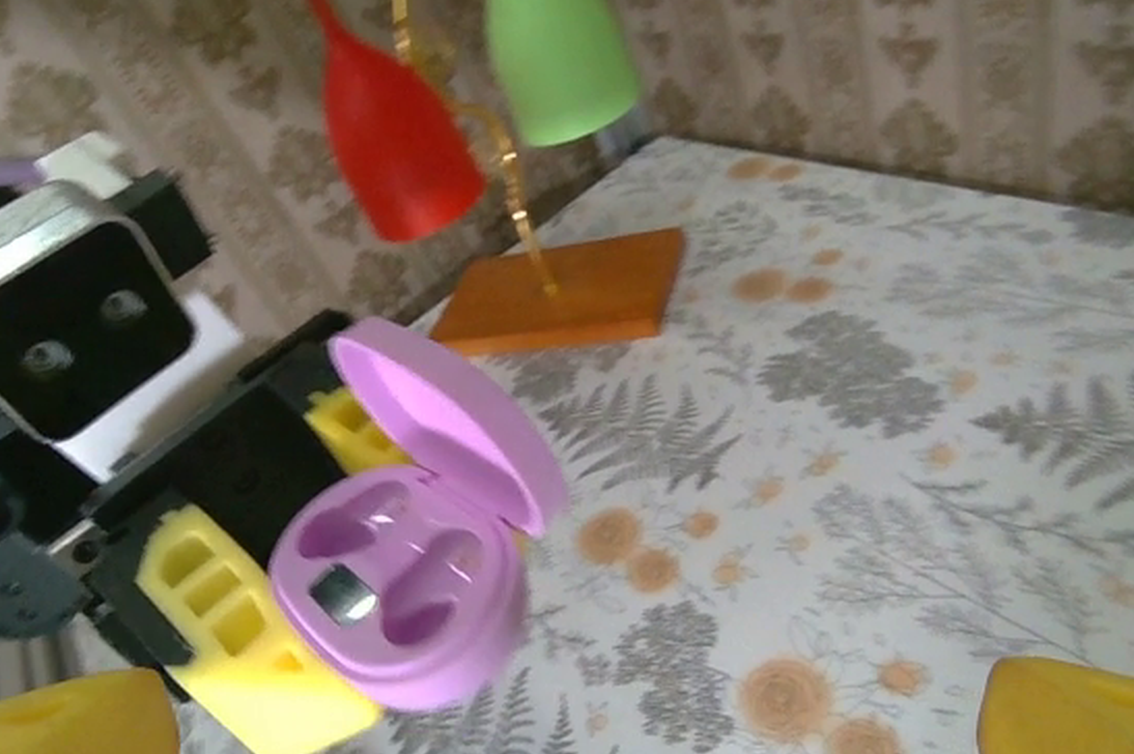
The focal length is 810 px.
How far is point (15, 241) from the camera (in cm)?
15.7
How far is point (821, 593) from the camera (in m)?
0.41
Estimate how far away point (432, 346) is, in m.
0.14
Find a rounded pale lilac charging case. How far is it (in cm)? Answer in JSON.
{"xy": [399, 572], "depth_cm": 15.0}
